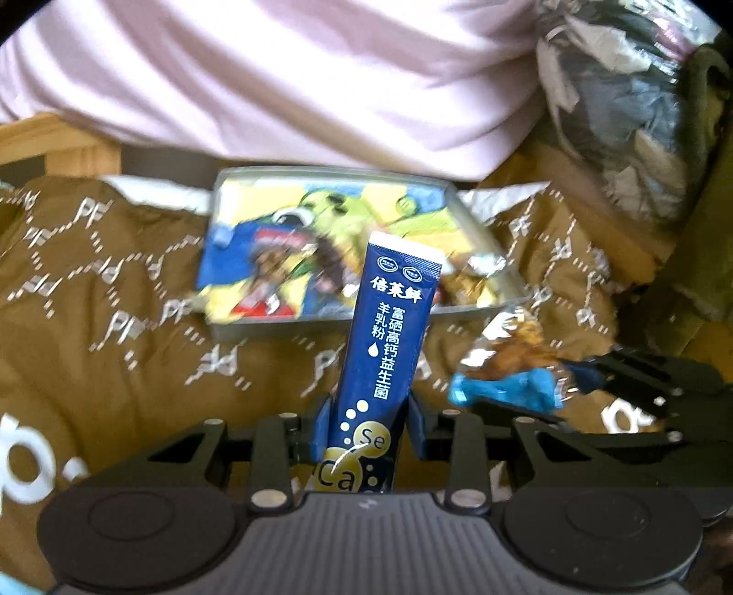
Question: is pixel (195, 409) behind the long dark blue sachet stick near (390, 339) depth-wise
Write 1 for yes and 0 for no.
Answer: 1

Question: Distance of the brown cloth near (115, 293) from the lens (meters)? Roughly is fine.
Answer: 0.25 meters

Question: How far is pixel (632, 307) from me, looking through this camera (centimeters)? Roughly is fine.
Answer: 40 centimeters

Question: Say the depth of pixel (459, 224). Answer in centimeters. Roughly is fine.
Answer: 49 centimeters

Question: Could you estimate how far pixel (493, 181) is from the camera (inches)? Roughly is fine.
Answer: 23 inches

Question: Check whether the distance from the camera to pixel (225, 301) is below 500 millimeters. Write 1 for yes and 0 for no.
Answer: 1

